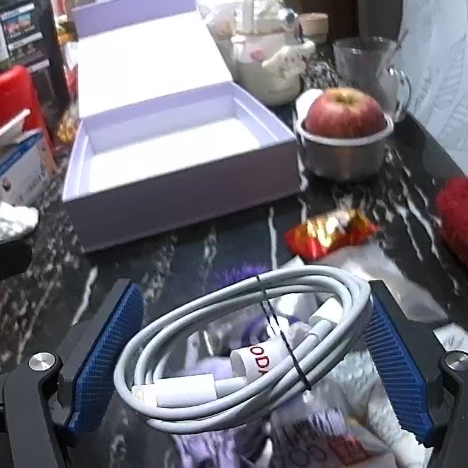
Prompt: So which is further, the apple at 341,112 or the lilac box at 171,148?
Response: The lilac box is further away.

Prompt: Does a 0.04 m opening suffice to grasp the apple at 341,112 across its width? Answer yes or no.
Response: no

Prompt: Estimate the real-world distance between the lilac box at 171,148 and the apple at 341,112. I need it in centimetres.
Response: ~23.8 cm

